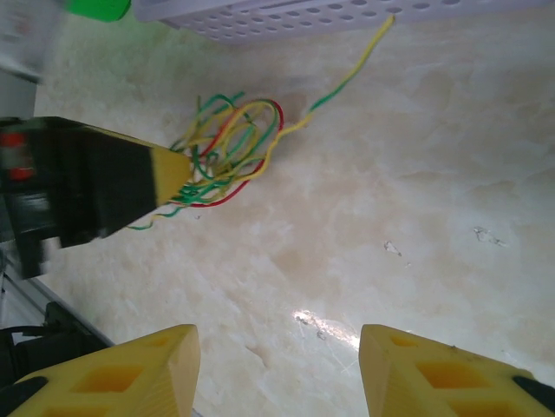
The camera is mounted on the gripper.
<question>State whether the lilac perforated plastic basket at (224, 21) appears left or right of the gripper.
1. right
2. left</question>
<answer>2</answer>
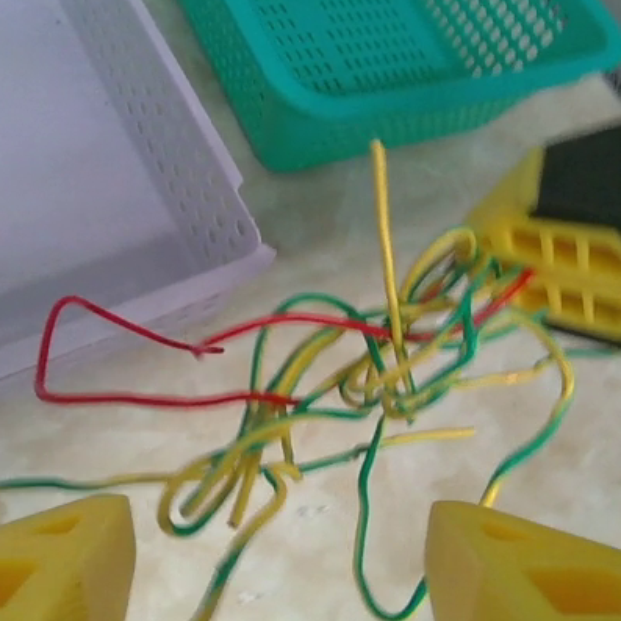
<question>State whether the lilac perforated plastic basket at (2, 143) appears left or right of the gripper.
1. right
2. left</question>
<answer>2</answer>
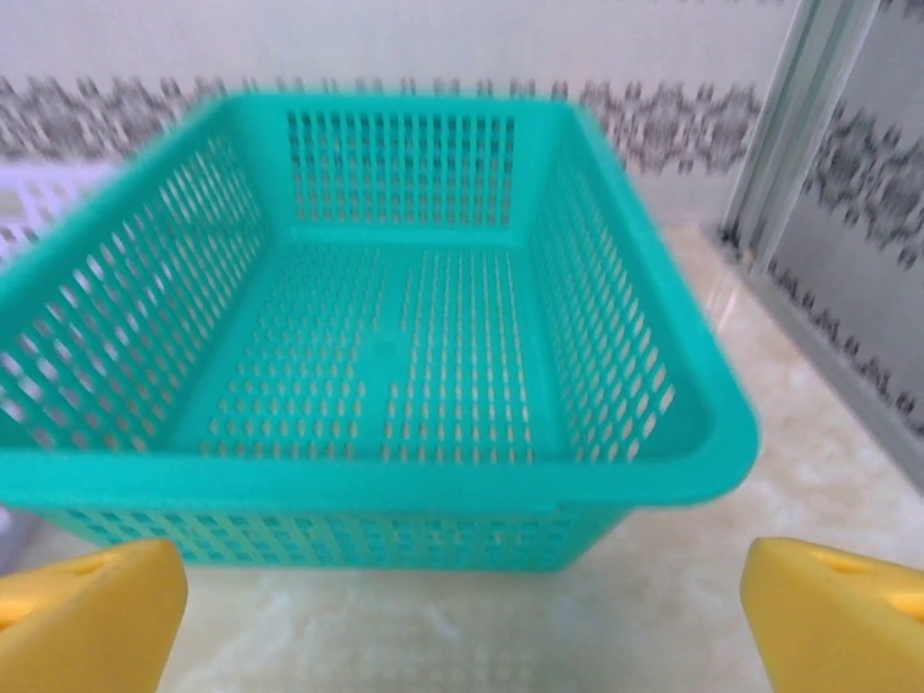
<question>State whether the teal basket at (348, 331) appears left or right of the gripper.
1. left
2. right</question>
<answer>1</answer>
